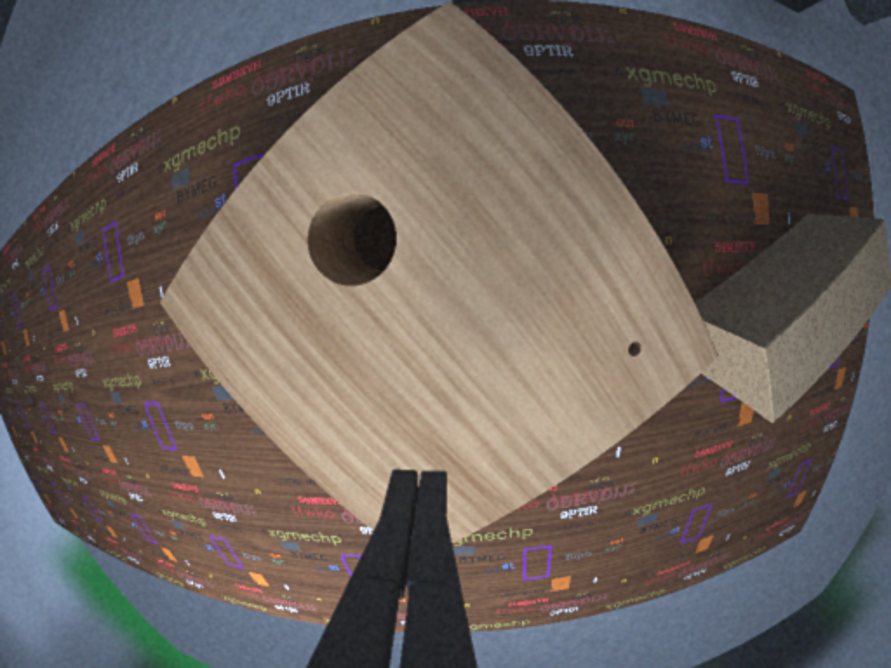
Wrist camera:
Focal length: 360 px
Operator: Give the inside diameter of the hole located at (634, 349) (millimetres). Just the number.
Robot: 7
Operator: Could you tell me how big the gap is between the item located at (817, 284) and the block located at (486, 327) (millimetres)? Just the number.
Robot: 18
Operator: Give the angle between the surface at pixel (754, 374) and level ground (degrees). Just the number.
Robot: 90
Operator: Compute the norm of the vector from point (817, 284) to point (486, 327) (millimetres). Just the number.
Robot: 178
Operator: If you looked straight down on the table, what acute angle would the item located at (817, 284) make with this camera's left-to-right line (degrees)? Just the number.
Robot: 32
